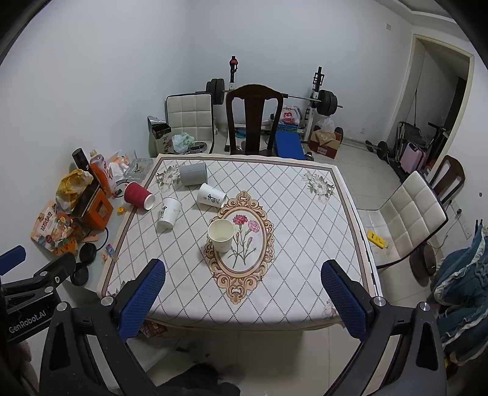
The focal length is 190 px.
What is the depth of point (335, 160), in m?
2.161
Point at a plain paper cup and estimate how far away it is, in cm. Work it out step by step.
Location: (221, 230)
Endpoints: (208, 235), (233, 235)
Size in pixels = 233 - 208 = 25 px
True size ≈ 6.7 cm
Distance = focal length * true size / size in pixels = 190 * 6.7 / 25 = 50.9 cm
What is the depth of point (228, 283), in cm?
48.8
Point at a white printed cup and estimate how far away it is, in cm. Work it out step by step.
Location: (209, 196)
Endpoints: (199, 191), (224, 204)
Size in pixels = sqrt((224 - 199)^2 + (204 - 191)^2) = 28 px
True size ≈ 9.7 cm
Distance = focal length * true size / size in pixels = 190 * 9.7 / 28 = 65.8 cm
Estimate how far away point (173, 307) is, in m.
0.429
